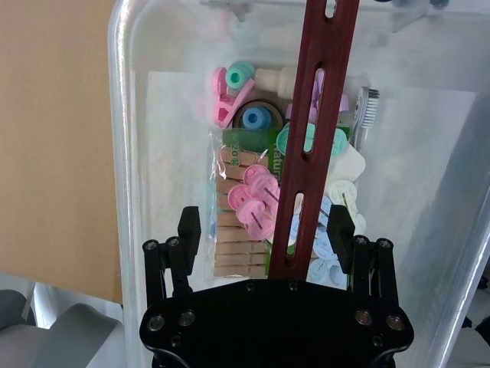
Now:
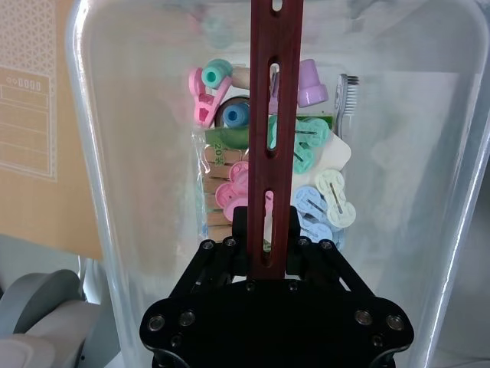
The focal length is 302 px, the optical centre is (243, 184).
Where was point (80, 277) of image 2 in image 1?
[27, 295]
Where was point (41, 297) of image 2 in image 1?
out of view
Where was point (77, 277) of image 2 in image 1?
[23, 296]
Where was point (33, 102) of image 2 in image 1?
out of view
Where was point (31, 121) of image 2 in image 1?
out of view
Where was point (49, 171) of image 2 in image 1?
out of view
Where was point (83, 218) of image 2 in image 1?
[19, 232]
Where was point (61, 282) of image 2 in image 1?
out of view
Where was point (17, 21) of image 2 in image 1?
out of view
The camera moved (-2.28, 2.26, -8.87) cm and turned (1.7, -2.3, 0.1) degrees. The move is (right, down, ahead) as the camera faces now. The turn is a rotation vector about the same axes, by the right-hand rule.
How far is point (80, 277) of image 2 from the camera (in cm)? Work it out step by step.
Same point in image 1: (27, 295)
Lens distortion: small
Without the rotation = (27, 295) rotated by (-1.7, 2.3, -0.1) degrees = (43, 302)
Disparity in x = 43 - 80 = -37 px
Pixels from centre = 43 - 243 = -200 px
Depth = (focal length × move right - pixels from centre × move ahead) / disparity = (302 × (-2.28) - (-200) × (-8.87)) / (-37) = (-688.56 - 1774) / (-37) = -2462.56 / (-37) = 66.6 cm
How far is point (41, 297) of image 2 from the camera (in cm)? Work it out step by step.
Same point in image 1: out of view, so can't triangulate
Depth by eye ≈ 54.8 cm
